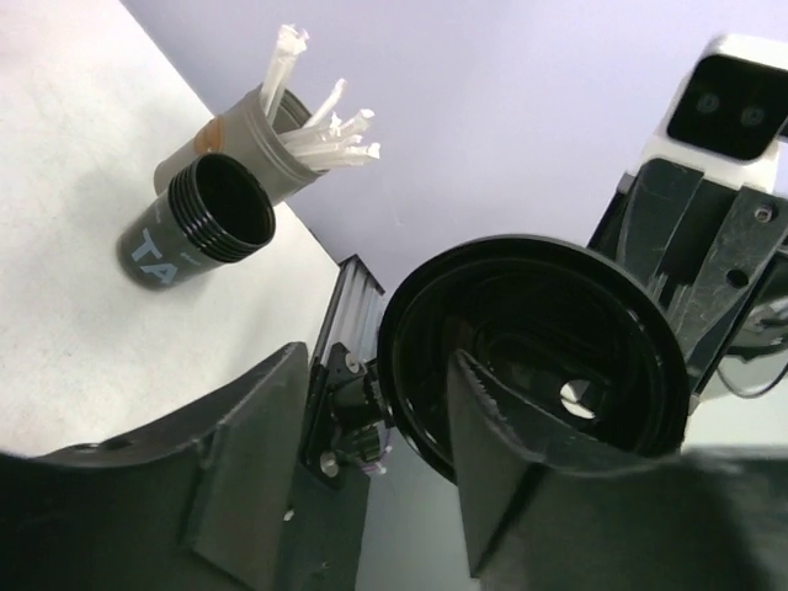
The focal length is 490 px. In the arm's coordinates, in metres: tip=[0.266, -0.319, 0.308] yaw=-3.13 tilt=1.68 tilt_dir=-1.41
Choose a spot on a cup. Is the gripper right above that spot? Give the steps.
Cup: at (212, 218)
Where the gripper would land: (375, 356)
Gap right in the picture ≈ -0.010 m
Gap up in the picture ≈ 0.221 m
Picture right, in the arm's axes = (cos(yaw), sin(yaw)) = (cos(-3.13), sin(-3.13)) = (-1.000, -0.012)
Picture up, in the arm's axes = (-sin(yaw), cos(yaw)) = (0.012, -1.000)
Move = gap right × picture right + gap up × picture up = -0.010 × (-1.000, -0.012) + 0.221 × (0.012, -1.000) = (0.013, -0.221) m
Goal = tip + move = (0.266, -0.319) + (0.013, -0.221) = (0.279, -0.540) m
Length of the move = √(0.013² + (-0.221)²) = 0.221 m
Lined up (within 0.02 m)? 0.221 ≥ 0.02, so no
